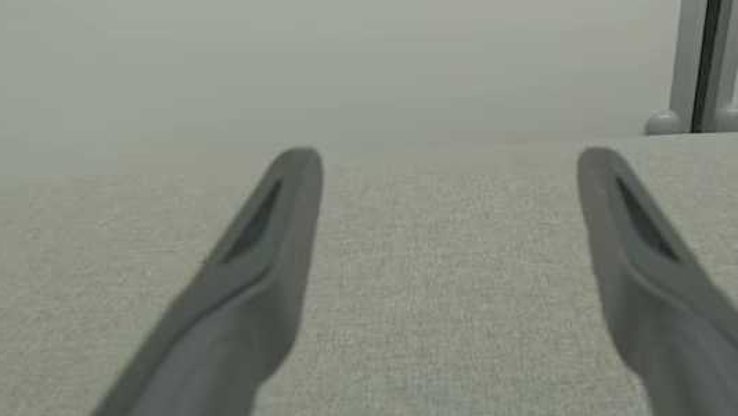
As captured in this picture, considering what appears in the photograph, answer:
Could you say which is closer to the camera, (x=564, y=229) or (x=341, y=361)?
(x=341, y=361)

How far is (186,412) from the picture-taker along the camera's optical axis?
7.1cm

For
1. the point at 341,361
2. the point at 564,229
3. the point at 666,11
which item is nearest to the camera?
the point at 341,361

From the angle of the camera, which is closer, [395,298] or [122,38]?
[395,298]

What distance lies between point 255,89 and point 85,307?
1.403ft

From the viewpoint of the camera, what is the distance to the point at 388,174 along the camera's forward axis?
43.1 cm

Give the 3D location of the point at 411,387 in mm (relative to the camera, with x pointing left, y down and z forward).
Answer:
(-17, 68, 272)

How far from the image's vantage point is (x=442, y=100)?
0.733 metres

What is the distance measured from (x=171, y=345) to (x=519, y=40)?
2.187 ft

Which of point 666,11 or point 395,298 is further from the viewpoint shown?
point 666,11

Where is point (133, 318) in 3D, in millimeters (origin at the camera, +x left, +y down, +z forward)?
(105, 49, 335)

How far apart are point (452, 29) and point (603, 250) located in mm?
632

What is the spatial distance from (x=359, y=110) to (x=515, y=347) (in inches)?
19.58

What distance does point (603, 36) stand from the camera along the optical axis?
68.2cm

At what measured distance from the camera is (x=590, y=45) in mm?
688

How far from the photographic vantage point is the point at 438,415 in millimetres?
259

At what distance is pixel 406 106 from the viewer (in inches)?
29.10

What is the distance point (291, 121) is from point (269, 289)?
0.685 meters

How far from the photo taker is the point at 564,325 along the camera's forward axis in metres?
0.287

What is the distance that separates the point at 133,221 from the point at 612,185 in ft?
1.200

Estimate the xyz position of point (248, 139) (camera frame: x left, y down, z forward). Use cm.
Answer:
(13.0, -7.6, 76.9)

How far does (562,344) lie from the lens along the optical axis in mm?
277

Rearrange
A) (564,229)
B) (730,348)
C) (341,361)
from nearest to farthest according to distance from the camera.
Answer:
(730,348) < (341,361) < (564,229)
